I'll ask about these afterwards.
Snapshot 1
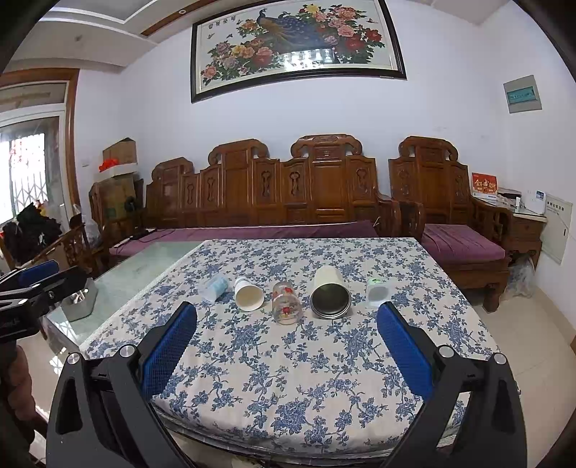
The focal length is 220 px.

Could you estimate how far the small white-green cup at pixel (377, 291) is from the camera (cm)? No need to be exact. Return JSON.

{"answer_cm": 48}

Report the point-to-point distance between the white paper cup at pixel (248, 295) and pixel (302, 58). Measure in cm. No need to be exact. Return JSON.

{"answer_cm": 177}

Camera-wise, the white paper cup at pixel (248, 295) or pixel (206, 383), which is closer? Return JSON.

{"answer": "pixel (206, 383)"}

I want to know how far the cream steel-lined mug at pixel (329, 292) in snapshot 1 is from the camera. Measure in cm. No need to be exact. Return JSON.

{"answer_cm": 49}

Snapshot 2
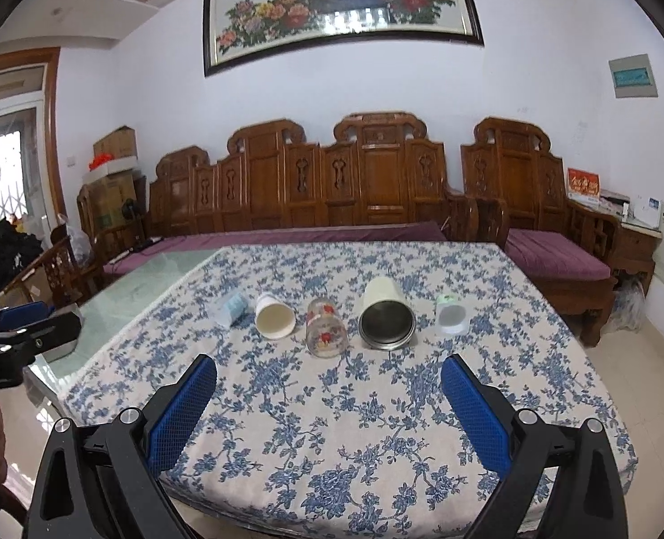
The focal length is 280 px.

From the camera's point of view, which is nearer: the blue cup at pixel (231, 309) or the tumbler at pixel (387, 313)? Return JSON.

{"answer": "tumbler"}

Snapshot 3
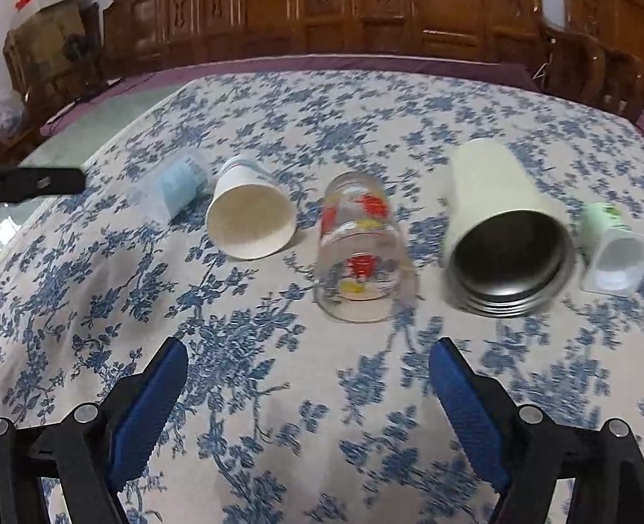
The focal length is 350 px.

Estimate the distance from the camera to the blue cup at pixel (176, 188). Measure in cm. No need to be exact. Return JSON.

{"answer_cm": 31}

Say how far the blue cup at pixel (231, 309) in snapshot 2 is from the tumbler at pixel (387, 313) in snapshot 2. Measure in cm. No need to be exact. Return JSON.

{"answer_cm": 30}

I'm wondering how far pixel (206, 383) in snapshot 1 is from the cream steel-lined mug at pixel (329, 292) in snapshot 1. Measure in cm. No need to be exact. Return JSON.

{"answer_cm": 32}

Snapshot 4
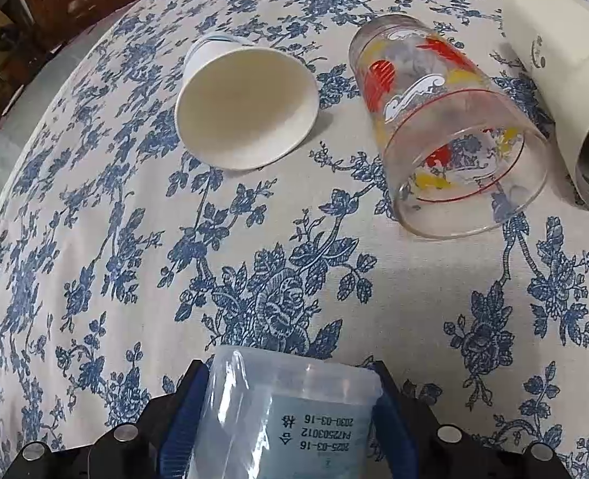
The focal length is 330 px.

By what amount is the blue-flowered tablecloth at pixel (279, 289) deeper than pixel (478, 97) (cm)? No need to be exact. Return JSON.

{"answer_cm": 6}

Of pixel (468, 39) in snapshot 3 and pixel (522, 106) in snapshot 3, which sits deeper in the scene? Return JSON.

{"answer": "pixel (468, 39) in snapshot 3"}

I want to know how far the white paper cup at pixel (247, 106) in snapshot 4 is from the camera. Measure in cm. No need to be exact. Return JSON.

{"answer_cm": 16}

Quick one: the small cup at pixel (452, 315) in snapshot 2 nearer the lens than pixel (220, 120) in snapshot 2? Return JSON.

{"answer": true}

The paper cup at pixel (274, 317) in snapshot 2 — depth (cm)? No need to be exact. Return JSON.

{"answer_cm": 47}

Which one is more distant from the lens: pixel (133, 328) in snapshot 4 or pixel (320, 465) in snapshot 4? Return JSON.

{"answer": "pixel (133, 328) in snapshot 4"}

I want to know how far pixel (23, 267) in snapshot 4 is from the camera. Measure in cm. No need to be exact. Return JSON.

{"answer_cm": 23}

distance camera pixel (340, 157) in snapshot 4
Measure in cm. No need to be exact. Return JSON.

{"answer_cm": 17}

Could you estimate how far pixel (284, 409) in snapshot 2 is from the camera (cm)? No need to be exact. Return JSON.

{"answer_cm": 33}

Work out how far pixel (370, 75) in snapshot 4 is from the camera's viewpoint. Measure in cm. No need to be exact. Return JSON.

{"answer_cm": 13}

